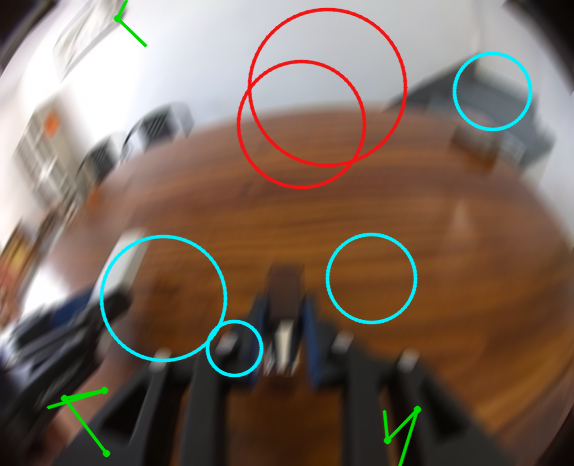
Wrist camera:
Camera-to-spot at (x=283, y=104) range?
The depth is 137.2 centimeters.
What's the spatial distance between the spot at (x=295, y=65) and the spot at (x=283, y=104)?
Roughly 32.0 centimeters in a straight line.
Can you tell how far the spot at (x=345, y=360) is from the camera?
6.5 centimeters from the camera.
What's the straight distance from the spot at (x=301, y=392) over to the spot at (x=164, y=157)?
I'd say 48.5 centimeters.
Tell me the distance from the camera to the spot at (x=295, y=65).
Estimated at 113.1 centimeters.
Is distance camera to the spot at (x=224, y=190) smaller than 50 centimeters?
Yes.
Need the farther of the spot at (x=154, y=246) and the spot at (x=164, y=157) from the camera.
I think the spot at (x=164, y=157).
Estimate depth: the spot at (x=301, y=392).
The depth is 10.9 centimeters.
